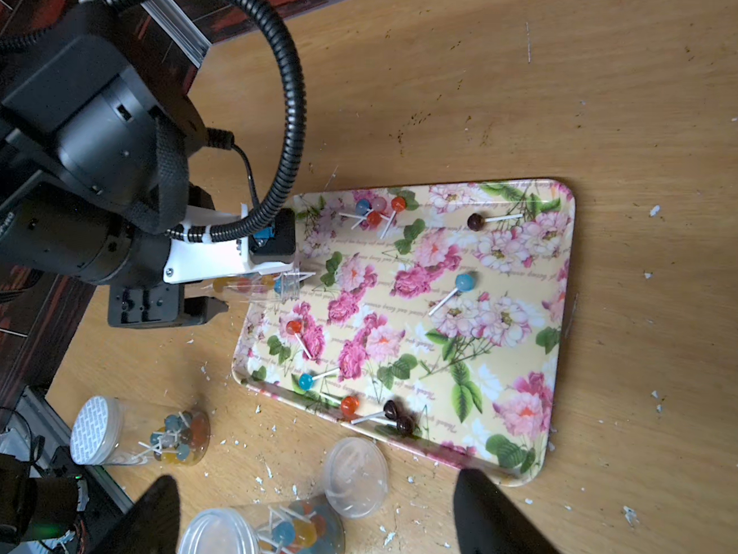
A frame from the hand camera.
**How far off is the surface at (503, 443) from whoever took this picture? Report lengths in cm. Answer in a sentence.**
The surface at (503, 443) sits about 27.6 centimeters away.

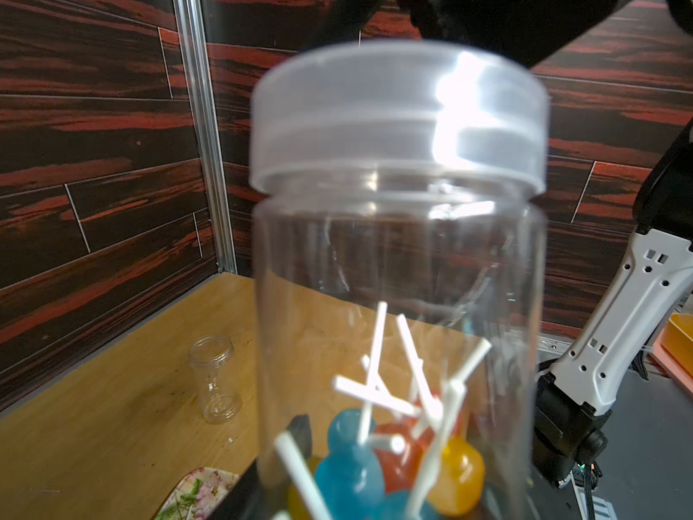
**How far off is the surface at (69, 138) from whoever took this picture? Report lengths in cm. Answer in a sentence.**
The surface at (69, 138) sits about 50.1 centimeters away.

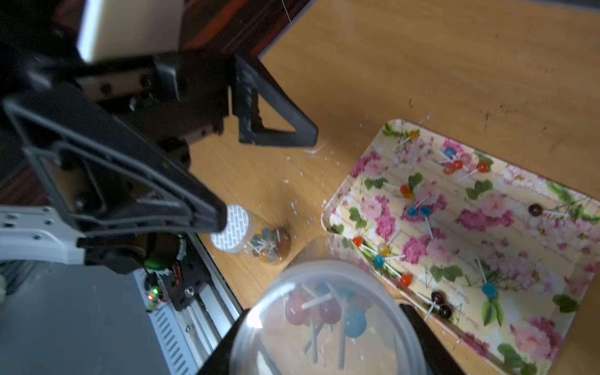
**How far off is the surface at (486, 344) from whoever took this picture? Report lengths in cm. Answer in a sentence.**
The surface at (486, 344) sits about 24.7 centimeters away.

